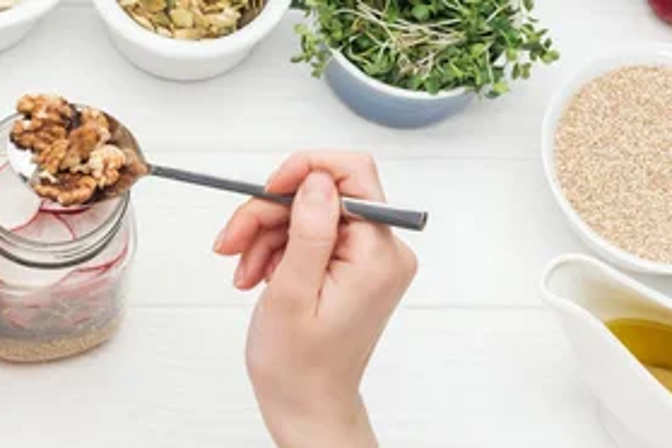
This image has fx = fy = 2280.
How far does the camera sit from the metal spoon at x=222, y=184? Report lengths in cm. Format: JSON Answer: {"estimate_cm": 104.7}
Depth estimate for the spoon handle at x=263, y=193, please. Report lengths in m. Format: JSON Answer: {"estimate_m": 1.052}
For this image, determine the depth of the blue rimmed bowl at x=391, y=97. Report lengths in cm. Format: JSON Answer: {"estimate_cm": 119.9}
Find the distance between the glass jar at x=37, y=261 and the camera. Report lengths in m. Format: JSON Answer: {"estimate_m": 1.050}
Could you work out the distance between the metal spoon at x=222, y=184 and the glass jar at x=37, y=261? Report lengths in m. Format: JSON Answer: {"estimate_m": 0.092}
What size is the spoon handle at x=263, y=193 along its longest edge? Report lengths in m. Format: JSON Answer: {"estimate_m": 0.125}
